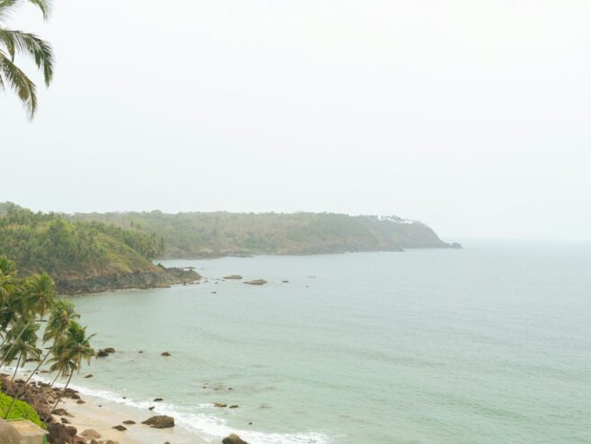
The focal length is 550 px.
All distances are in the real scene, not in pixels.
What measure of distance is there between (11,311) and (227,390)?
18.6 meters

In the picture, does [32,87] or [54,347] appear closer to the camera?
[32,87]

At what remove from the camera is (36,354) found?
136 ft

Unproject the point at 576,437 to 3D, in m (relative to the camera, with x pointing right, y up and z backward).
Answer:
(19.28, -14.90, -39.98)

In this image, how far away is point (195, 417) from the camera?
38513mm

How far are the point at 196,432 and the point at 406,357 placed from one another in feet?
106

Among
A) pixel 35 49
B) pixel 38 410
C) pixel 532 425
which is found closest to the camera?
pixel 35 49

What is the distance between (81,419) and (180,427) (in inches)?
269

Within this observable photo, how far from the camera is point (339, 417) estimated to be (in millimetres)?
41218

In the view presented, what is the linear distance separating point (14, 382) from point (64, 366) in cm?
863

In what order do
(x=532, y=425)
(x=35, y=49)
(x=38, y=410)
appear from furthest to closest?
1. (x=532, y=425)
2. (x=38, y=410)
3. (x=35, y=49)

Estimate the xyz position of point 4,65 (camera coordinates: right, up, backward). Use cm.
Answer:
(-877, 471, -1578)

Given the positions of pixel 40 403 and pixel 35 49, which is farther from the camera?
pixel 40 403

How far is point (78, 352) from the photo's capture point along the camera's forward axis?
1337 inches

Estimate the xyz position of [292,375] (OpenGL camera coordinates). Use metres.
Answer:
(-0.35, -14.55, -52.11)

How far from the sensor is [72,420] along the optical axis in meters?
35.4

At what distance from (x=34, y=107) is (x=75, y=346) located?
21951 millimetres

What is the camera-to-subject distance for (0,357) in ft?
162

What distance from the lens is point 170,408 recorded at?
40.3 metres

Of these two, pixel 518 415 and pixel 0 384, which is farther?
pixel 518 415

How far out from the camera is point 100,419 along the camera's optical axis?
121 ft

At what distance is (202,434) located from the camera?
35290 mm

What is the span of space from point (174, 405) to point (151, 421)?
15.4 feet
